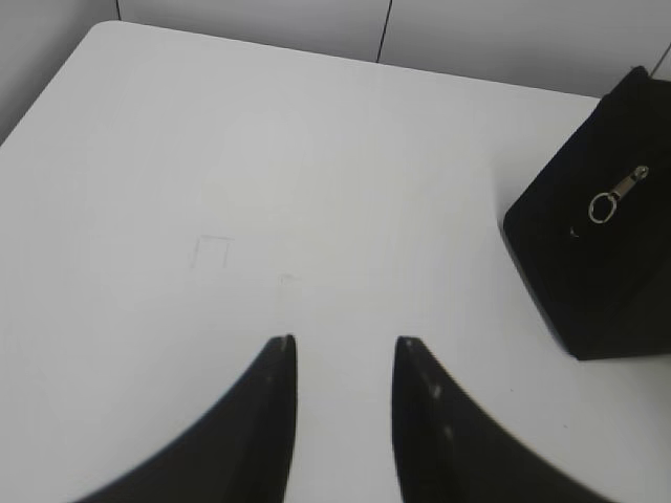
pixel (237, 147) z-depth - 0.489 meters.
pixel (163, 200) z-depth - 0.428 meters.
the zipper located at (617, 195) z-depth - 0.358 meters.
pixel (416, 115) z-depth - 0.571 meters.
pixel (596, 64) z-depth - 0.693 meters.
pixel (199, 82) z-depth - 0.554 meters.
